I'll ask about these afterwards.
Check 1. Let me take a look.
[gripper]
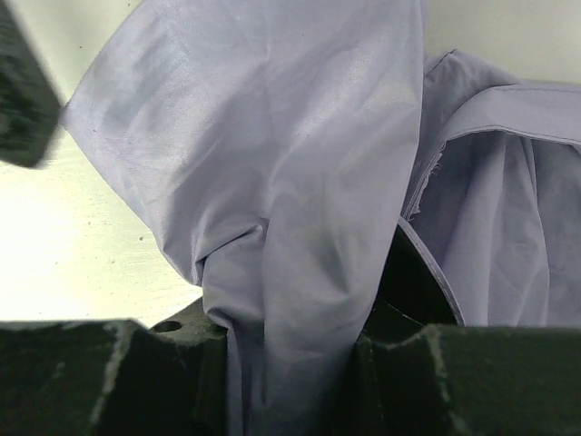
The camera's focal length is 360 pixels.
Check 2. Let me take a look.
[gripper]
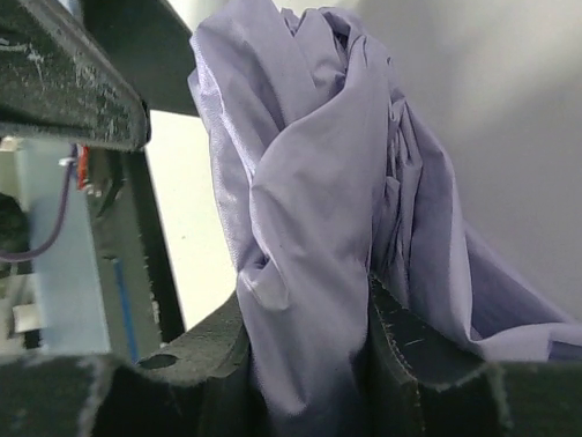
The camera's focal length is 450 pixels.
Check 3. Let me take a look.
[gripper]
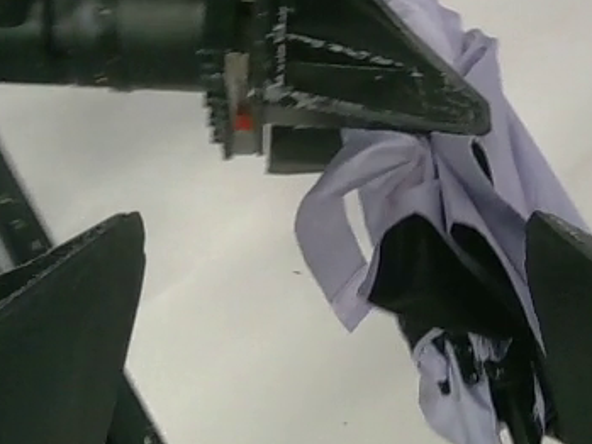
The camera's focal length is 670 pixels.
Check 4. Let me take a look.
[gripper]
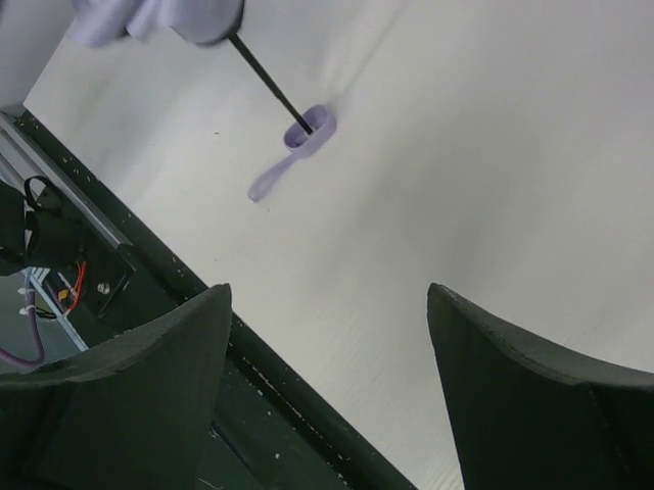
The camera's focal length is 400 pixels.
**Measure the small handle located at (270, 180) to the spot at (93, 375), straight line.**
approx. 37.1cm

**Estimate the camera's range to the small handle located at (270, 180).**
approx. 43.0cm

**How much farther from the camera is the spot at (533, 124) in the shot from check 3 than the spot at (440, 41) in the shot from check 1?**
36.9cm

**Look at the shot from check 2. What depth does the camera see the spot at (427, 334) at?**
approx. 8.7cm

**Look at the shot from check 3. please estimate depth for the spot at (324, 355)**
approx. 48.3cm

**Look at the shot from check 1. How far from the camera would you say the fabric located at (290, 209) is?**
approx. 8.3cm

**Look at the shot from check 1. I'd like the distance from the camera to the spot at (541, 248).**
approx. 15.1cm

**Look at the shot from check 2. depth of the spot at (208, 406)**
approx. 5.5cm

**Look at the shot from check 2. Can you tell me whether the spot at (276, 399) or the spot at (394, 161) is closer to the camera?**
the spot at (276, 399)

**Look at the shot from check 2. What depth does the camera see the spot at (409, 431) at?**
approx. 5.3cm

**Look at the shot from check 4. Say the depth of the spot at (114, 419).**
approx. 7.2cm

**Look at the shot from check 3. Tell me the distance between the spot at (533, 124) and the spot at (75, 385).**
approx. 47.9cm

